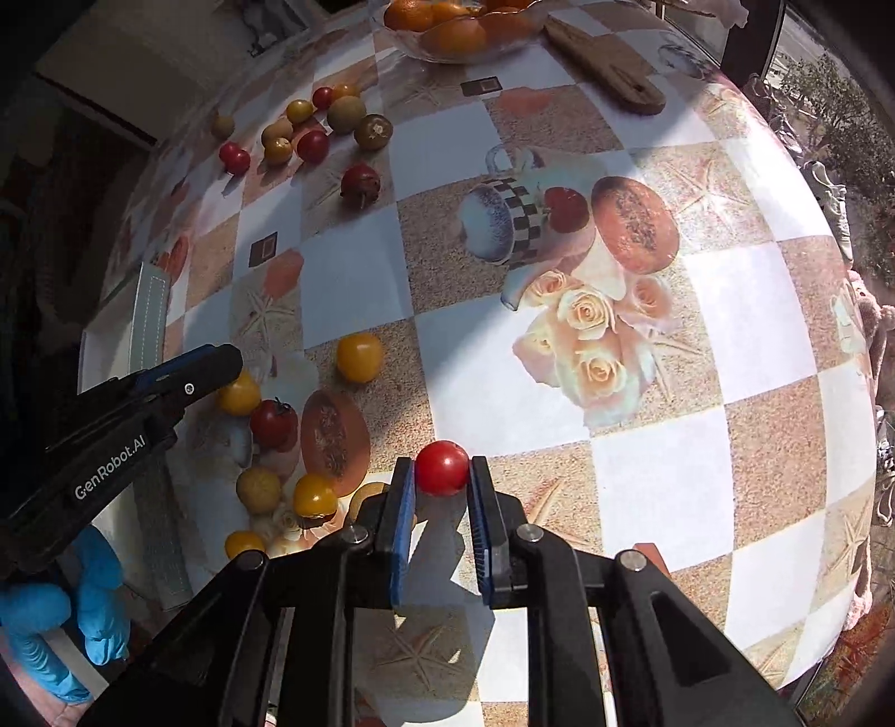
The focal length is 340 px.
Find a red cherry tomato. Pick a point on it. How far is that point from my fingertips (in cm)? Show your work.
Where the fingertips would meet: at (441, 476), depth ≈ 12.9 cm
Red cherry tomato: at (442, 463), depth ≈ 11.0 cm
Ahead = object depth - fingertip depth = 11.0 - 12.9 = -1.9 cm
Right of the fingertips ≈ 0.0 cm
Down from the fingertips ≈ -1.0 cm
Straight-line distance = sqrt(ahead^2 + right^2 + down^2) = sqrt((-1.9)^2 + 0.0^2 + (-1.0)^2) = 2.1 cm
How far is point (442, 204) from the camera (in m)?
0.154
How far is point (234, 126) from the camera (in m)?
0.237
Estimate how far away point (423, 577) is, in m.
0.138
